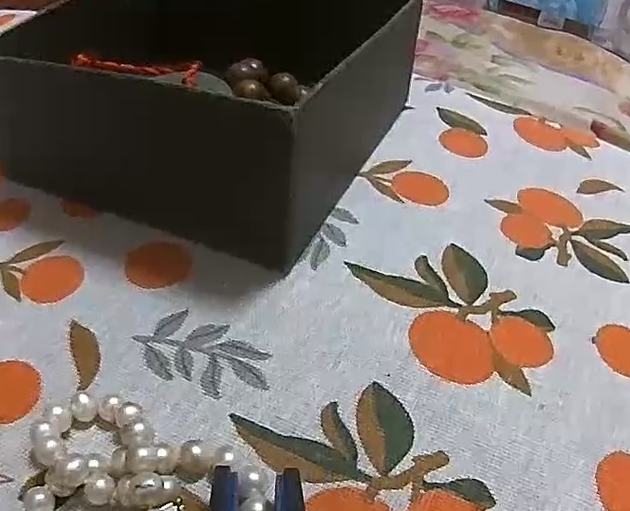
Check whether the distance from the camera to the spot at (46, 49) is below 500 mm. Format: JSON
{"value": true}

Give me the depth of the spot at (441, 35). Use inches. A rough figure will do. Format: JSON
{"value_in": 46}

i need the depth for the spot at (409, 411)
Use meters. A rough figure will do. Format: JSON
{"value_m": 0.14}

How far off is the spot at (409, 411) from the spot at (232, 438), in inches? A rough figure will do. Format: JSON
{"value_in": 2}

